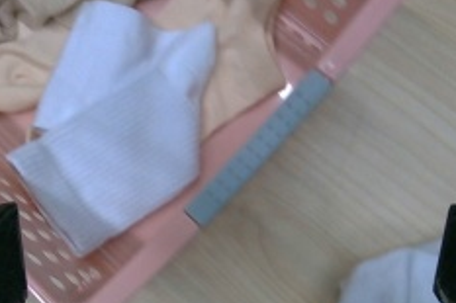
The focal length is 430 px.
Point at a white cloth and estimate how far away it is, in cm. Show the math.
Pixel: (110, 165)
Opposite edges: (66, 238), (168, 32)
Size in the image = sqrt((168 - 66)^2 + (238 - 32)^2) = 230 px
Physical size: about 13.6 cm
Distance from the camera = focal length * physical size / size in the image = 430 * 13.6 / 230 = 25.4 cm
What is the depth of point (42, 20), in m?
0.263
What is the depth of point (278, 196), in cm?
24.8
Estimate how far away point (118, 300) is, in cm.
16.5
